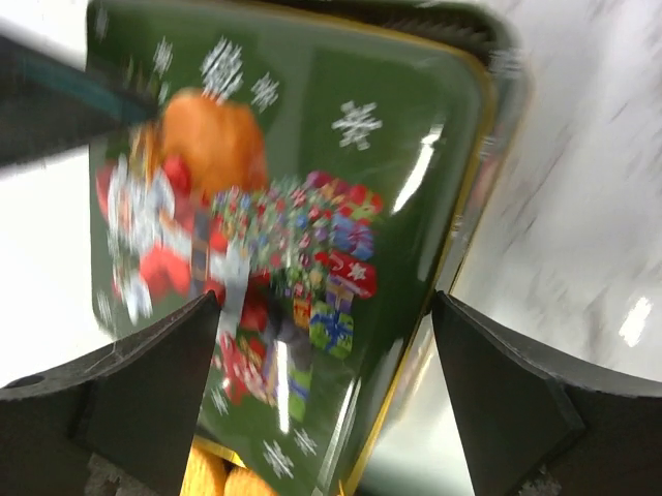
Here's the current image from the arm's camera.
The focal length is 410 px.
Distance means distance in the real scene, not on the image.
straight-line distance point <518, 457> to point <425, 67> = 90 millimetres
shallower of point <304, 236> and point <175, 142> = Point <304, 236>
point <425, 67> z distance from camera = 97 millimetres
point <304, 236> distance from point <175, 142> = 65 millimetres
